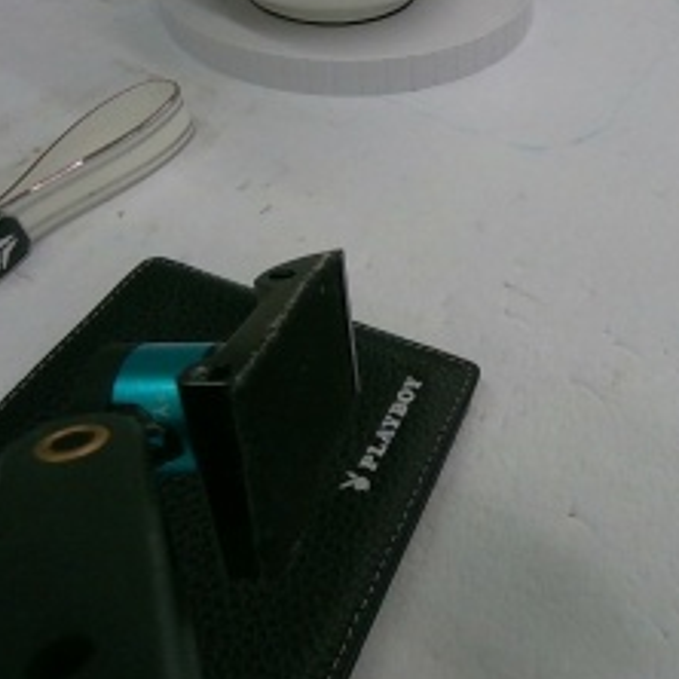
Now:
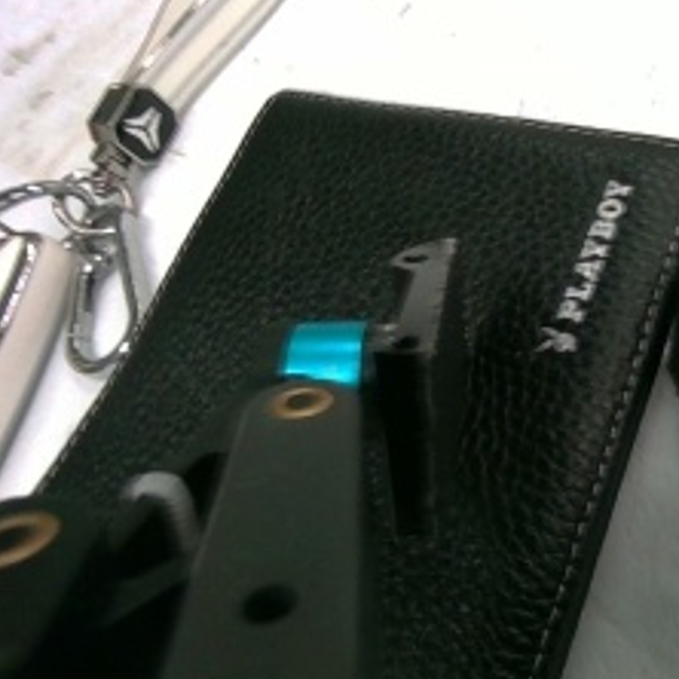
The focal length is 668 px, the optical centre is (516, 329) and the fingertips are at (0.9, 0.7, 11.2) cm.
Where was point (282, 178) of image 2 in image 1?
[148, 327]
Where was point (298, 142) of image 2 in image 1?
[166, 301]
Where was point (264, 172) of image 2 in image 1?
[131, 319]
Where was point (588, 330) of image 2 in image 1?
[379, 477]
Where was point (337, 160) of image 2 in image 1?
[200, 322]
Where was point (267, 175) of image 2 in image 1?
[134, 322]
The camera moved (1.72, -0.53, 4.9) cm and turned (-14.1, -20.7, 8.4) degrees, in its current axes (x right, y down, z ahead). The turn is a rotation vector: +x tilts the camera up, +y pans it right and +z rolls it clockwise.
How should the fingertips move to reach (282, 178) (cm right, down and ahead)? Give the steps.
Same point in image 1: (148, 327)
Lens distortion: small
Corrected for the turn = (148, 327) rotated by (14.1, 20.7, -8.4) degrees = (408, 201)
Shift in x = 408 - 282 = 126 px
Pixels from centre = 408 - 516 = -108 px
Depth = (focal length · move right - pixels from centre · move ahead) / shift = (668 · 1.72 - (-108) · 4.9) / 126 = (1148.96 - (-529.2)) / 126 = 1678.16 / 126 = 13.3 cm
Right of the camera = (x - centre x) · depth / focal length = (282 - 516) · 13.3 / 668 = -4.7 cm
Down from the camera = (y - centre y) · depth / focal length = (178 - 329) · 13.3 / 668 = -3.0 cm
Offset = (right, down, depth) - fingertips = (-4.7, -3.0, 13.3) - (0.9, 0.7, 11.2) = (-5.6, -3.7, 2.1) cm
If I closed now, would that point be between the fingertips? no
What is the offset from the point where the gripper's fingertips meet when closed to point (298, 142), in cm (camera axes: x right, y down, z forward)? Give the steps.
Same point in image 1: (166, 301)
Lens distortion: small
Corrected for the turn = (166, 301) rotated by (14.1, 20.7, -8.4) degrees = (417, 174)
Shift in x = 417 - 298 = 119 px
Pixels from centre = 417 - 516 = -99 px
Depth = (focal length · move right - pixels from centre · move ahead) / shift = (668 · 1.72 - (-99) · 4.9) / 119 = (1148.96 - (-485.1)) / 119 = 1634.06 / 119 = 13.7 cm
Right of the camera = (x - centre x) · depth / focal length = (298 - 516) · 13.7 / 668 = -4.5 cm
Down from the camera = (y - centre y) · depth / focal length = (142 - 329) · 13.7 / 668 = -3.8 cm
Offset = (right, down, depth) - fingertips = (-4.5, -3.8, 13.7) - (0.9, 0.7, 11.2) = (-5.4, -4.5, 2.5) cm
If I closed now, would that point be between the fingertips? no
